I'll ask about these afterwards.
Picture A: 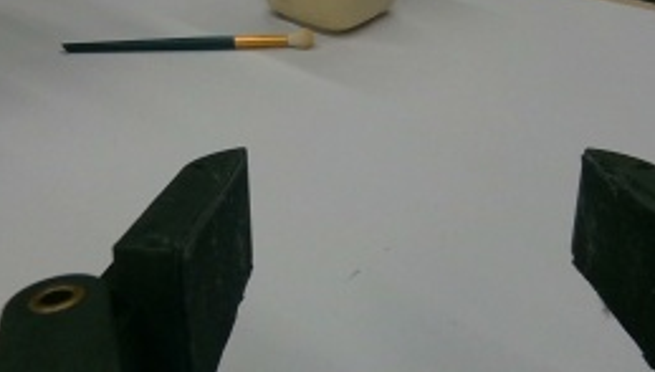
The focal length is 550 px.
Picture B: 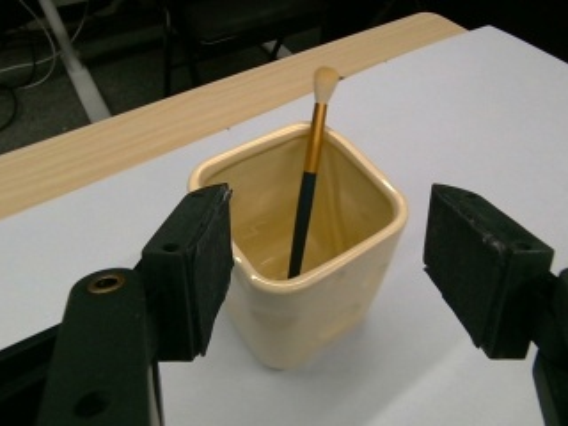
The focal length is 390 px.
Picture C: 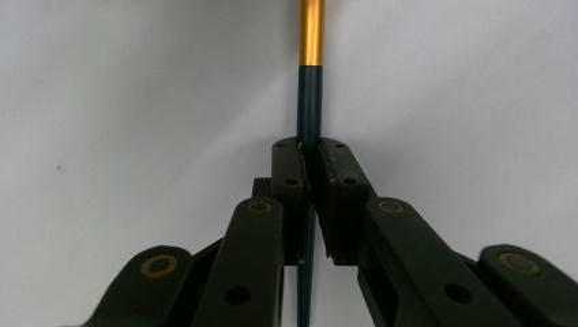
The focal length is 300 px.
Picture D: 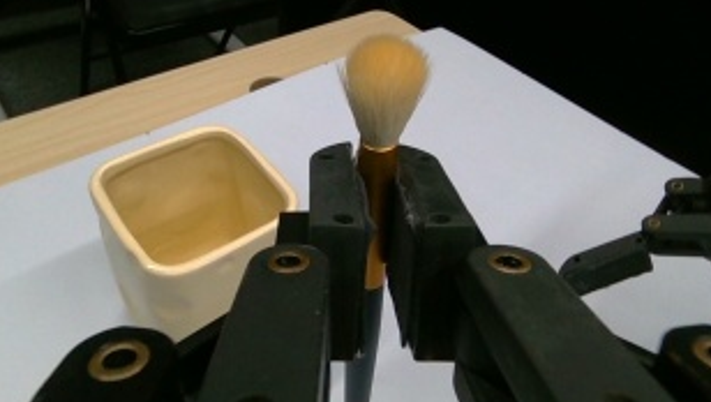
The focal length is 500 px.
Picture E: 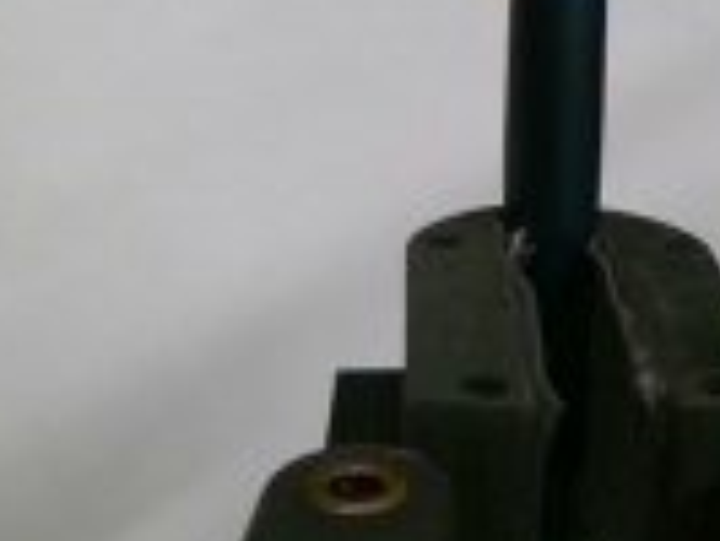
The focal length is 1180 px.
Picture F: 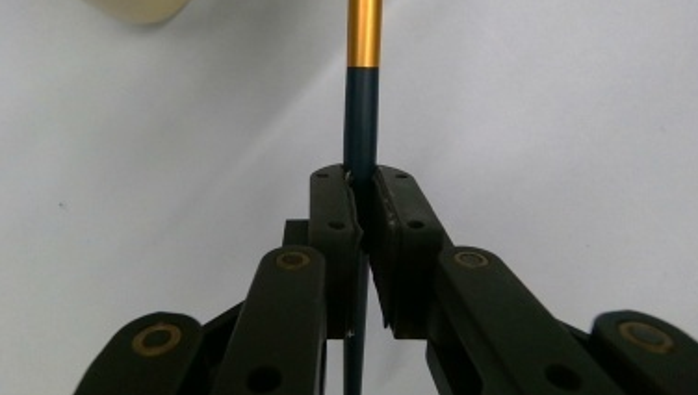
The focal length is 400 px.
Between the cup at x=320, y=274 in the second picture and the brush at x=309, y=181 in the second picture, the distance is seven centimetres.
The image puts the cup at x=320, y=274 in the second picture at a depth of fifteen centimetres.
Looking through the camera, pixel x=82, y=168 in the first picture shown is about twenty-seven centimetres away.
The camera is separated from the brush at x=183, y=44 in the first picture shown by thirty-six centimetres.
